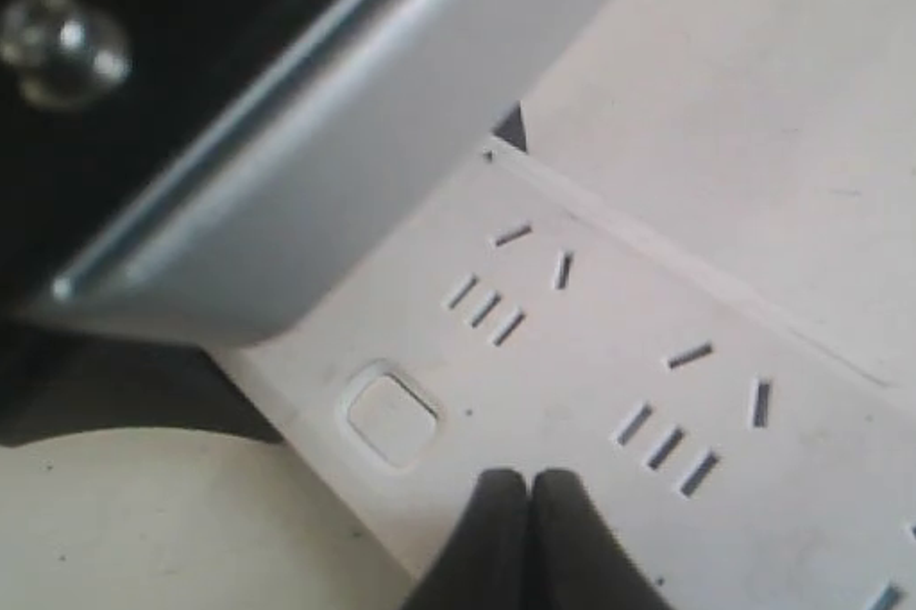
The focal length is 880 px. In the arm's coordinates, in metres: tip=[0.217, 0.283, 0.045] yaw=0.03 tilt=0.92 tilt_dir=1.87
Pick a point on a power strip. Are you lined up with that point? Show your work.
Power strip: pixel (859, 562)
Going straight down, the gripper lands at: (573, 606)
Error right in the picture ≈ 0.045 m
Error up in the picture ≈ -0.003 m
Picture right, in the arm's axes = (cos(yaw), sin(yaw)) = (cos(0.03), sin(0.03)) = (1.000, 0.030)
Picture up, in the arm's axes = (-sin(yaw), cos(yaw)) = (-0.030, 1.000)
Move = error right * picture right + error up * picture up = 0.045 * (1.000, 0.030) + (-0.003) * (-0.030, 1.000) = (0.045, -0.002) m
New position = tip + move = (0.217, 0.283) + (0.045, -0.002) = (0.262, 0.281) m
Distance to move = sqrt(0.045^2 + (-0.002)^2) = 0.045 m
Lined up (within 0.02 m)? 0.045 >= 0.02, so no
